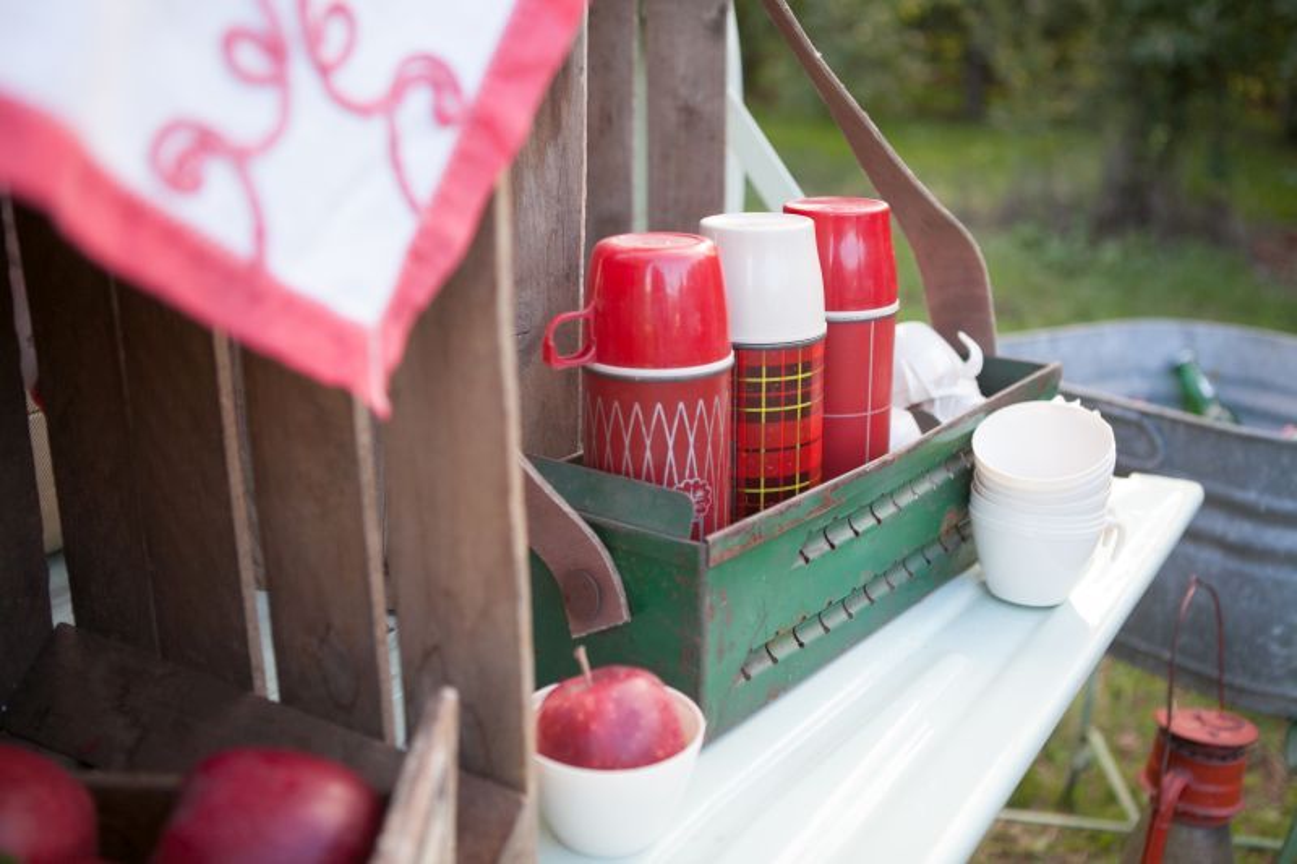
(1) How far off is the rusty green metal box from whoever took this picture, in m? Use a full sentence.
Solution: The photo places the rusty green metal box at a depth of 1.185 metres.
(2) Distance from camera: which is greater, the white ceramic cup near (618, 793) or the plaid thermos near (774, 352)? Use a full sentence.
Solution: From the camera's viewpoint, the farther of the white ceramic cup near (618, 793) and the plaid thermos near (774, 352) is the plaid thermos.
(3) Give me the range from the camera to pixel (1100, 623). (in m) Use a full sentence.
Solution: Pixel (1100, 623) appears at a camera distance of 1.380 metres.
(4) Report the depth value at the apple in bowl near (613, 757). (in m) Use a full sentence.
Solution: Relative to the camera, the apple in bowl near (613, 757) sits at a depth of 1.057 metres.
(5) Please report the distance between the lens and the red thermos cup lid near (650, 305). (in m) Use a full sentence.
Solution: The z-distance from the camera to the red thermos cup lid near (650, 305) is 1.143 metres.
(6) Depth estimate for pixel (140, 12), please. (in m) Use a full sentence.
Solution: Pixel (140, 12) lies at roughly 0.773 metres from the camera.
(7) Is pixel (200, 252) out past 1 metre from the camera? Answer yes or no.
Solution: no
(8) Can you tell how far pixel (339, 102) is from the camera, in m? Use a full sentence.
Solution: The estimated depth of pixel (339, 102) from the camera is 0.837 metres.
